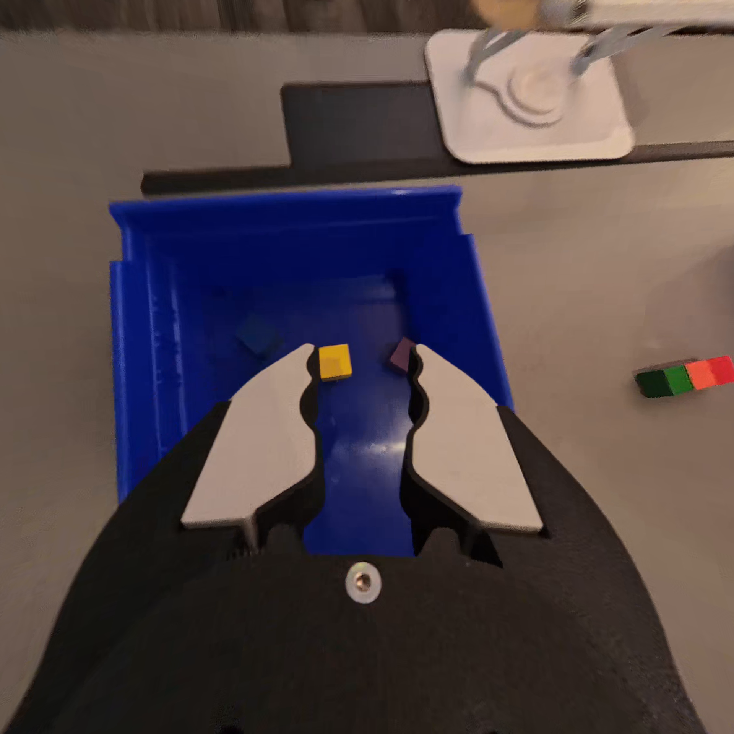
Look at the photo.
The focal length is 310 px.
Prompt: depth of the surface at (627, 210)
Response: 34.3 cm.

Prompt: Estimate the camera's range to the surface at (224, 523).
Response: 6.1 cm.

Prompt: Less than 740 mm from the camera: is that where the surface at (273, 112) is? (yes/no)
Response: Yes.

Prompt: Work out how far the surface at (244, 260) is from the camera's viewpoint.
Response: 23.6 cm.

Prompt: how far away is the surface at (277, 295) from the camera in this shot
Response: 27.8 cm.

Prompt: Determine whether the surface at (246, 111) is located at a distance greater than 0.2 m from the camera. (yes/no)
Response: Yes.

